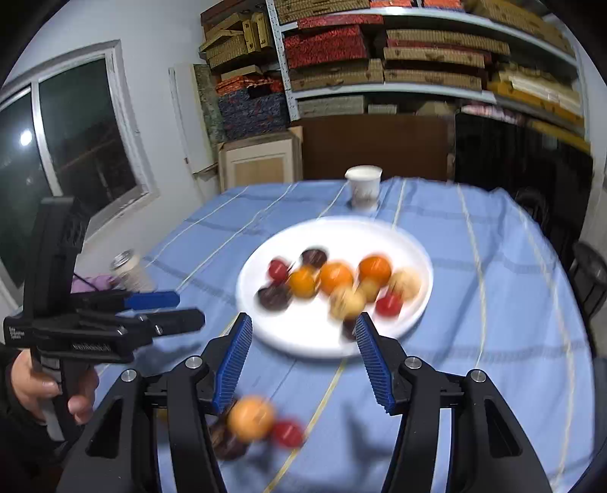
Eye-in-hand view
Q: If a point cloud filter discards everything nearer than a cutoff distance, which of the paper cup or the red tomato @ [389, 305] could survive while the other is cut?
A: the paper cup
Q: After rotating the image 180 degrees, would the red tomato @ [389, 305] be shown lower than the paper cup?
A: no
Q: Moving straight at a fixed speed, which of the red tomato @ [389, 305] or the paper cup would take the camera more seconds to touch?
A: the paper cup
